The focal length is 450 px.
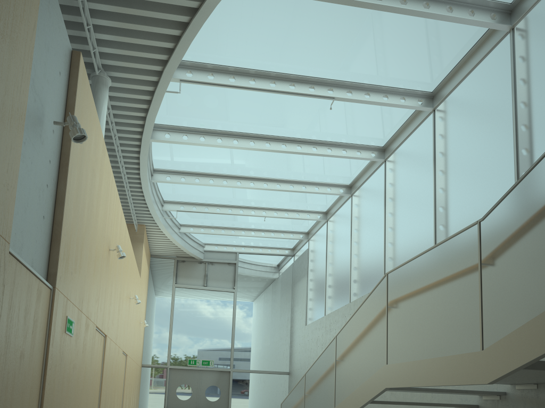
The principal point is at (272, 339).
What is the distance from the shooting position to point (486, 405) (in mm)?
5511

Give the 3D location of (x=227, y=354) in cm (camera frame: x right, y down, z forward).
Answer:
(-145, 50, 1459)

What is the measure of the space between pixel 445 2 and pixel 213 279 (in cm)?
1047

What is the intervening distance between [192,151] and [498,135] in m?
5.49

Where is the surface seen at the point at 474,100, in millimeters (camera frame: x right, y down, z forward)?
(2772, -3279, 6206)

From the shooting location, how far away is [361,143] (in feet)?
28.3

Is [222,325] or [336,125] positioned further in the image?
[222,325]

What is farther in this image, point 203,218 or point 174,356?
point 174,356

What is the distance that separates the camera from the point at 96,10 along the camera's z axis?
16.1 ft

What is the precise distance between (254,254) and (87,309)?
35.2ft

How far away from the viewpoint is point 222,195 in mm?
10925

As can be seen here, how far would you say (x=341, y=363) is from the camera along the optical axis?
6093mm

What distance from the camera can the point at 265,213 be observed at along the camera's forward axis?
38.9 ft

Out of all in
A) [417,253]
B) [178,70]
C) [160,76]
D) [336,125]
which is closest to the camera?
[160,76]

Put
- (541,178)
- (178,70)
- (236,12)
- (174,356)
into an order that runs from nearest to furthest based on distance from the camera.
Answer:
(541,178)
(236,12)
(178,70)
(174,356)

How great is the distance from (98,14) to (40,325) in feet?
12.4

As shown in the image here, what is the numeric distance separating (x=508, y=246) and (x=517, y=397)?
99.8 inches

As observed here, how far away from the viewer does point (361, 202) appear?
9.95 m

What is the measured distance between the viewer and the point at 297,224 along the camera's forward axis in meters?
13.1

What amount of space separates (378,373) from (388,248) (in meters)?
4.25

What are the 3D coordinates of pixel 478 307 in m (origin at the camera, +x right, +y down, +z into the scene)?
(1.55, -0.23, 3.39)

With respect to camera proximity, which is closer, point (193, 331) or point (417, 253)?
point (417, 253)

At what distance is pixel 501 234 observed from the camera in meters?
3.21
